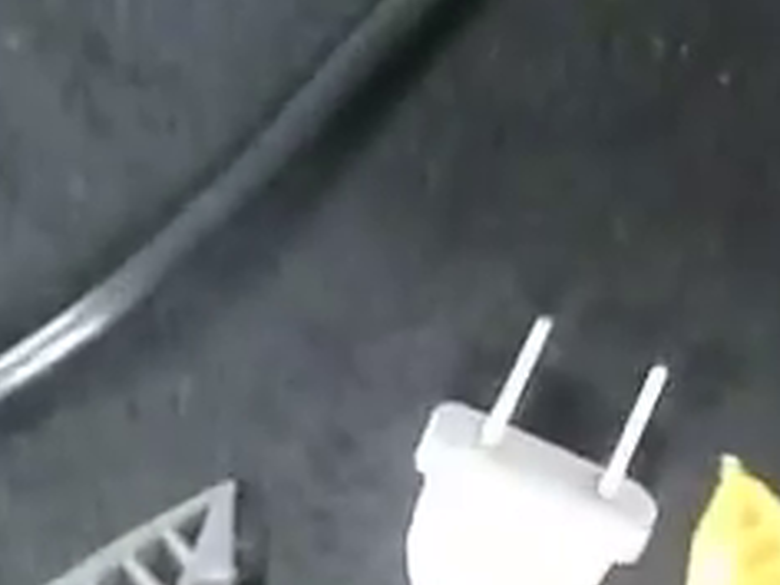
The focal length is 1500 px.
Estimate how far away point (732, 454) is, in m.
0.16
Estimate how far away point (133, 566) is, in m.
0.11
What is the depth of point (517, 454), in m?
0.15
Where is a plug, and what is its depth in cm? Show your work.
Pixel: (517, 520)
Opposite edges: (408, 539), (607, 573)
Size in the image = sqrt((607 - 408)^2 + (573 - 539)^2) = 202 px
Physical size ≈ 2.0 cm
Distance from the camera = focal length * physical size / size in the image = 1500 * 2.0 / 202 = 14.9 cm
